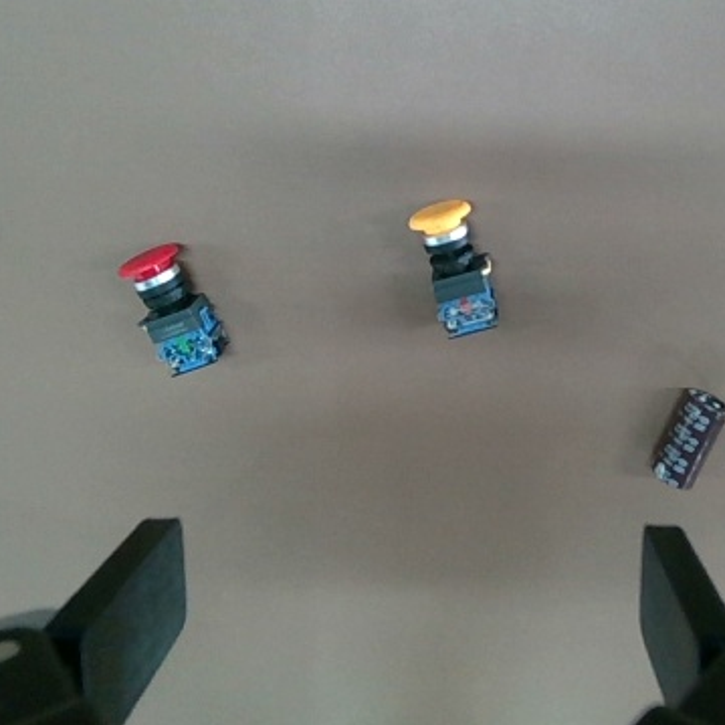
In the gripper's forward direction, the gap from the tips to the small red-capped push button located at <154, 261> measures 32.1 cm.
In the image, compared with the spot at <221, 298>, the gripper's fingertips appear lower.
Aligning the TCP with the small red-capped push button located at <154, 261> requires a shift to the left.
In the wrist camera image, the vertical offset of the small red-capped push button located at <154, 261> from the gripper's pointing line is 2.2 cm up.
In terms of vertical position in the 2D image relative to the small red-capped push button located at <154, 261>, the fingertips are further down.
